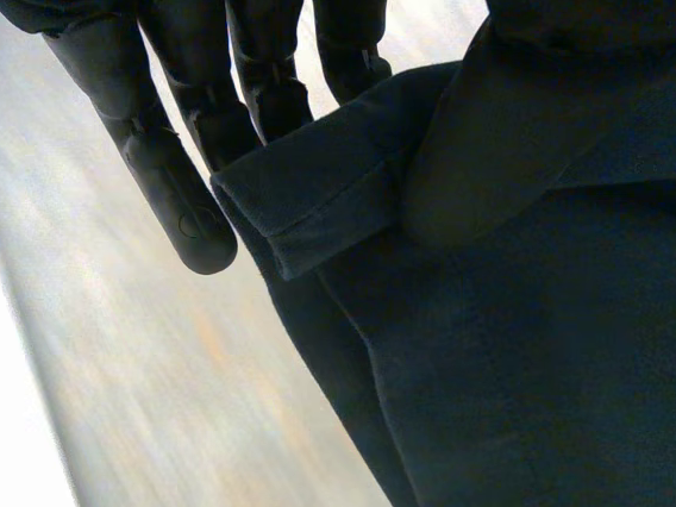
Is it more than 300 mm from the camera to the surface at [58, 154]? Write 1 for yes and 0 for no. 1
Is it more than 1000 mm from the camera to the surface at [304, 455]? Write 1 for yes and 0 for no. 0
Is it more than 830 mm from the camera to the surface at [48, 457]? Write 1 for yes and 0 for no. 0
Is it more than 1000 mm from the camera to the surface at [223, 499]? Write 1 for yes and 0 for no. 0
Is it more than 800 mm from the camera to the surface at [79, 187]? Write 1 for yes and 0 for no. 0
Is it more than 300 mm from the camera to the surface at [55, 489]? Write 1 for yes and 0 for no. 1
